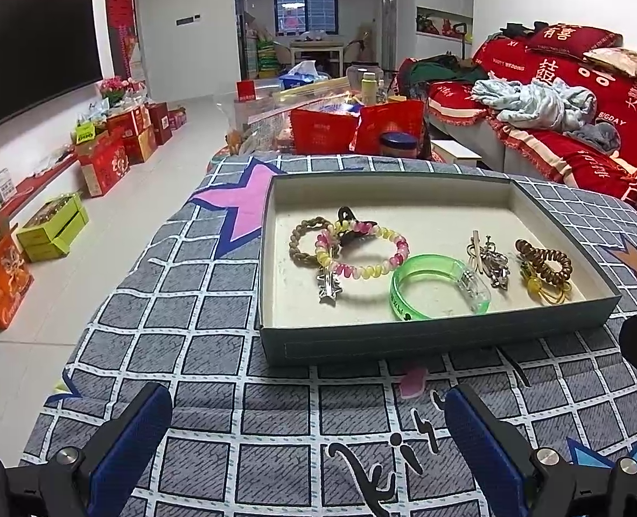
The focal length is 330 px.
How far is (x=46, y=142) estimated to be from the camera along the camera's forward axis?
1635mm

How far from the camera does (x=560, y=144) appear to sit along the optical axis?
1.062 meters

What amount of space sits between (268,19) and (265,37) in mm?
364

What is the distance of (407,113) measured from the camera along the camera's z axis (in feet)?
2.564

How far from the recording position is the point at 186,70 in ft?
12.394

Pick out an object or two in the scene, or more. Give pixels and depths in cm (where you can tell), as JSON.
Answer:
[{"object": "braided ring", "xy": [305, 245]}, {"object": "shallow grey box", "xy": [412, 342], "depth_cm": 18.8}, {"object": "brown coil hair tie", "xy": [544, 256]}, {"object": "green translucent bangle", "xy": [439, 288]}, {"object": "thin black hairpin", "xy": [517, 369], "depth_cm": 18.4}, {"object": "silver star clip", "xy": [330, 288], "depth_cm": 24.3}]

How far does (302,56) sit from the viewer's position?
5115 mm

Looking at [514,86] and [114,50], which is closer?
[514,86]

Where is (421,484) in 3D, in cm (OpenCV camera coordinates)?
(5.3, 11.2, 13.2)

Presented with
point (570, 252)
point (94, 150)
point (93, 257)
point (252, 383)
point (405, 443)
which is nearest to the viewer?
point (405, 443)

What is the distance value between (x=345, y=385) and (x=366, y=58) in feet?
20.576

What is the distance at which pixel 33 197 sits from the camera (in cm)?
126.3

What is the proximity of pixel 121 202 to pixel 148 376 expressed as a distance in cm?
186.0

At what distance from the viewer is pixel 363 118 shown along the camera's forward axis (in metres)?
0.705

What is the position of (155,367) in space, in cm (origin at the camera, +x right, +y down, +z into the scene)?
(-10.7, 6.9, 19.0)

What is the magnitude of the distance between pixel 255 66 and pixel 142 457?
6101mm

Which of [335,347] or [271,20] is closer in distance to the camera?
[335,347]

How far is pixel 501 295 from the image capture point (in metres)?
0.238
